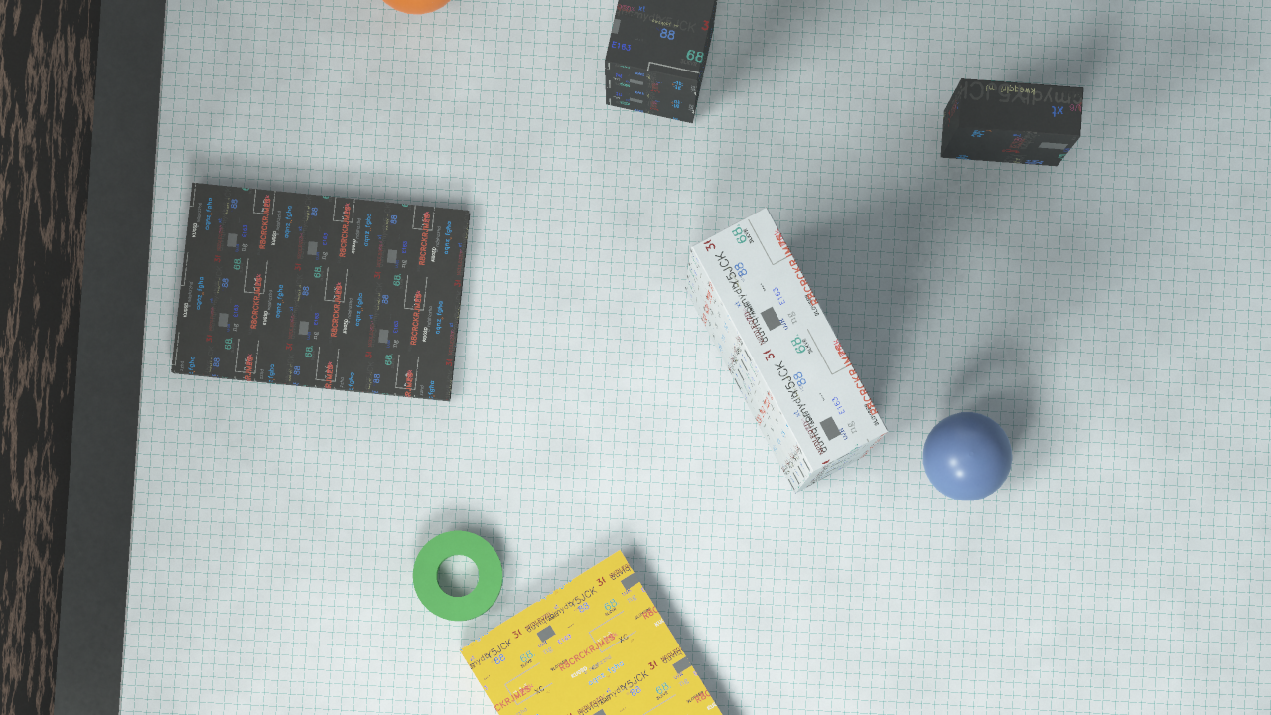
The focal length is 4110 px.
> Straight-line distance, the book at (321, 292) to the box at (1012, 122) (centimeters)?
54
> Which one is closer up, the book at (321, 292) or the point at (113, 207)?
book at (321, 292)
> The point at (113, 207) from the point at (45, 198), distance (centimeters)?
27
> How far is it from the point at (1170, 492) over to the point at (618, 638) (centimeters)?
43
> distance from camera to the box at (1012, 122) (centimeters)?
296
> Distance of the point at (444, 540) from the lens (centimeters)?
308
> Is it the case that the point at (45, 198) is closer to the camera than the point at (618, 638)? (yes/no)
No
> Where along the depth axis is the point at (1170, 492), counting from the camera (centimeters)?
311
